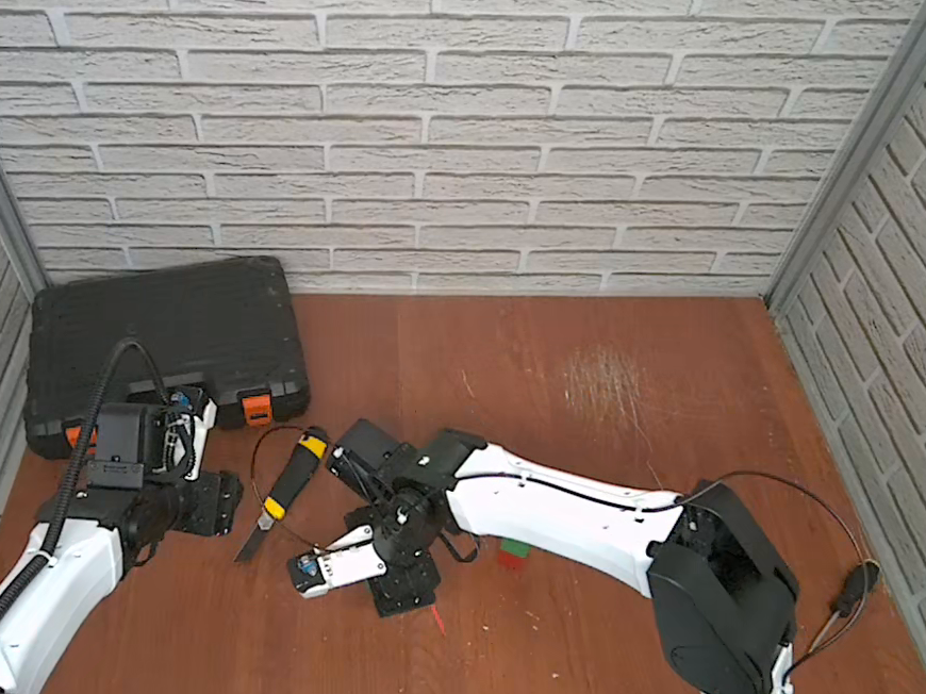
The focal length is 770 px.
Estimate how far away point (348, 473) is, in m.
0.73
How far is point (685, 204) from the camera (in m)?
1.15
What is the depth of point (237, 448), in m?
1.05
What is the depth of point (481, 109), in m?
1.03
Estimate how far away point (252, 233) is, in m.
1.19
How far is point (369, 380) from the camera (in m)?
1.12
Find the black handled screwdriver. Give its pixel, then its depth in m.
(865, 573), 0.910 m
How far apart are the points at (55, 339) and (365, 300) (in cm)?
46.4
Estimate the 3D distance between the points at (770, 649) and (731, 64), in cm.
76.3
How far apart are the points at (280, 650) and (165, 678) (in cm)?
12.9
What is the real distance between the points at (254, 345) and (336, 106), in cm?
34.1
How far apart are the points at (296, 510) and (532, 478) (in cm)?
46.0
